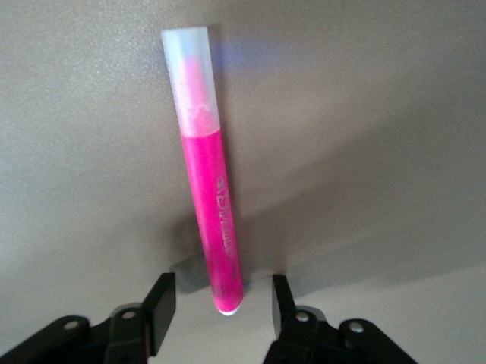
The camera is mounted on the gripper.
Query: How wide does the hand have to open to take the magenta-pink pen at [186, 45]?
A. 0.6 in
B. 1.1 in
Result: A.
